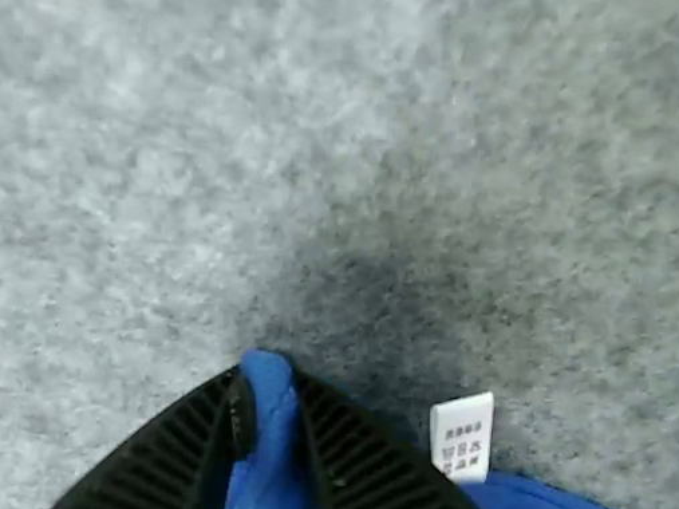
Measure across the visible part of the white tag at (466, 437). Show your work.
Physical span ≈ 1.3 cm
Opposite edges: (430, 437), (490, 437)
Span in the image = 490 - 430 = 60 px
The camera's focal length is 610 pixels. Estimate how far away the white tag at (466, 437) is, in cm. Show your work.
Distance = focal length * physical span / span in the image = 610 * 1.3 / 60 = 13.2 cm
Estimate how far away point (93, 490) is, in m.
0.092
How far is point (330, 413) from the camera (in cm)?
11.2
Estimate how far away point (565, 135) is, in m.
0.102
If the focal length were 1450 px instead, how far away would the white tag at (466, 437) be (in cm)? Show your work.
Distance = focal length * physical span / span in the image = 1450 * 1.3 / 60 = 31.4 cm
